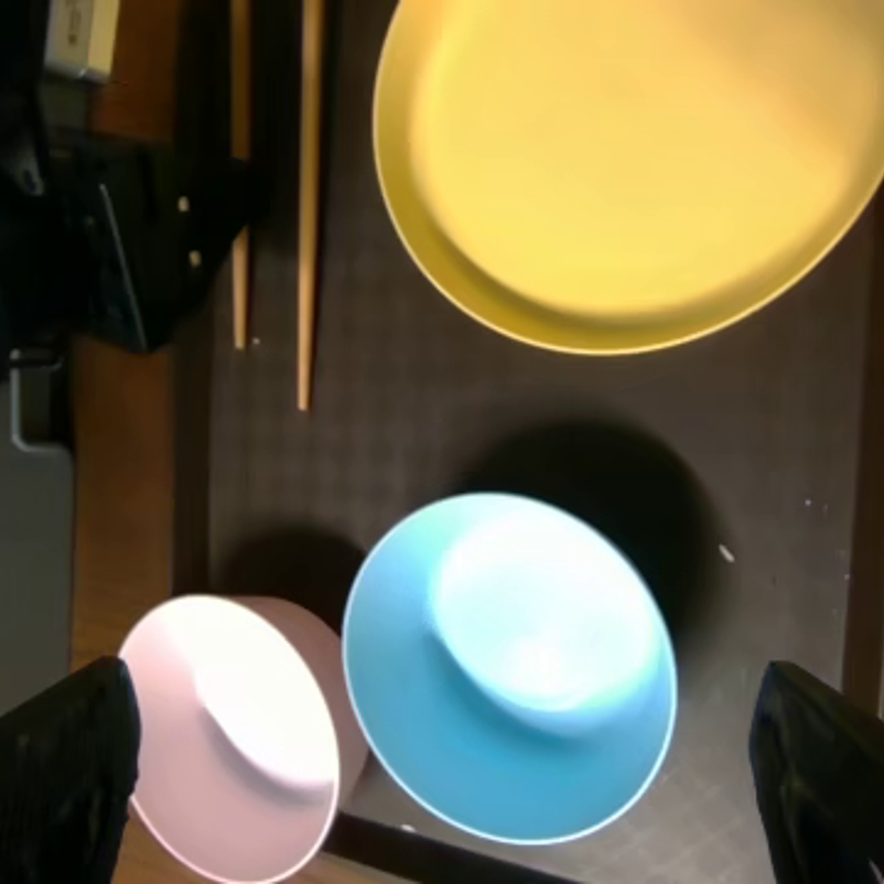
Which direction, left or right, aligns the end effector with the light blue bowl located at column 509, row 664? right
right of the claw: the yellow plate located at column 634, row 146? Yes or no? Yes
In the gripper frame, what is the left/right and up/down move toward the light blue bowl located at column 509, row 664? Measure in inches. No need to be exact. right: 1; down: 6
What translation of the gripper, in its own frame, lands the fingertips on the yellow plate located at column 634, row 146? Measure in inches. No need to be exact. right: 3; up: 2; forward: 9
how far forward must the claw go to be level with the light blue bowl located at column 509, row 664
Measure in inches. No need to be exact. 7
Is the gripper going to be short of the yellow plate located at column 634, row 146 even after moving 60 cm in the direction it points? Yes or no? No
